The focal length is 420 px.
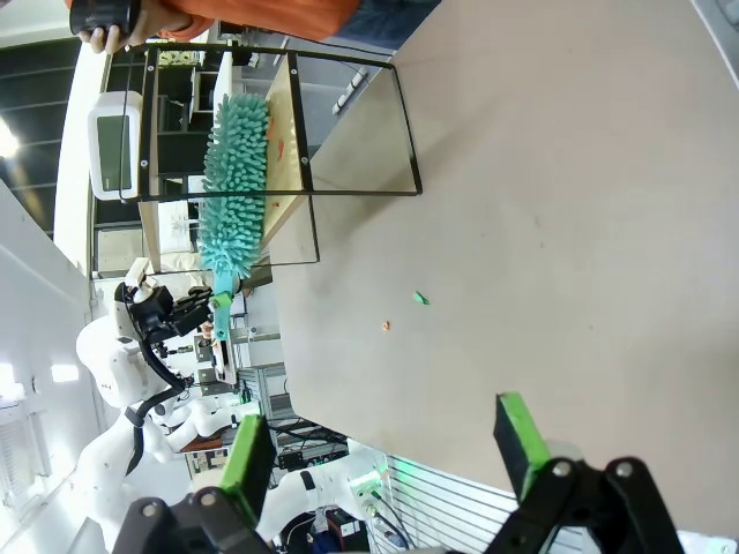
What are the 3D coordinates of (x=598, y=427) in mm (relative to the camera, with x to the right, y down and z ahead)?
(203, 126, 314)

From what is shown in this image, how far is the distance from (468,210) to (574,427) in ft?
0.84

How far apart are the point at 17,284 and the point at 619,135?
12.696ft

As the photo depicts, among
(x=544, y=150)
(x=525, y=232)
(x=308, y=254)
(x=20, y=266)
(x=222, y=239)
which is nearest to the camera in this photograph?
(x=544, y=150)

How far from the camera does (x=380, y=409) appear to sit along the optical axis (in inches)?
26.84

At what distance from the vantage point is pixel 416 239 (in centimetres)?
54.8

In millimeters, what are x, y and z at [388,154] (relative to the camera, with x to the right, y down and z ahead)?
(27, -193, 590)

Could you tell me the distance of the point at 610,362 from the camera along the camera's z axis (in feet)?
0.99

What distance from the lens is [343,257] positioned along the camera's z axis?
0.77 meters

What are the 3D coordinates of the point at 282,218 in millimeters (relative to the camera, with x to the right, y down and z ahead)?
(-119, -90, 549)

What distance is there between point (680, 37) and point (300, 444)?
2687 mm

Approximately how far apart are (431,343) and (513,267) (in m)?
0.18

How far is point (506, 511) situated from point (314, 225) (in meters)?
0.68

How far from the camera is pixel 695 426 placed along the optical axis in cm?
22.9

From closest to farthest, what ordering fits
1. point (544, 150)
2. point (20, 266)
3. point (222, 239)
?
point (544, 150)
point (222, 239)
point (20, 266)

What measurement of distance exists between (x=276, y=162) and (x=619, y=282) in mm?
433

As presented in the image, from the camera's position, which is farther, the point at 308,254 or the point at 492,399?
the point at 308,254

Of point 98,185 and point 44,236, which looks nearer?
point 98,185

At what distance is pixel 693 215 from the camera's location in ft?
0.75

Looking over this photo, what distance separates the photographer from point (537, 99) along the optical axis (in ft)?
1.12

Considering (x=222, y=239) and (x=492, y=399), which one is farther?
(x=222, y=239)

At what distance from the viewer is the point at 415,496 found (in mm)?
874

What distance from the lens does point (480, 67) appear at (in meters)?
0.40
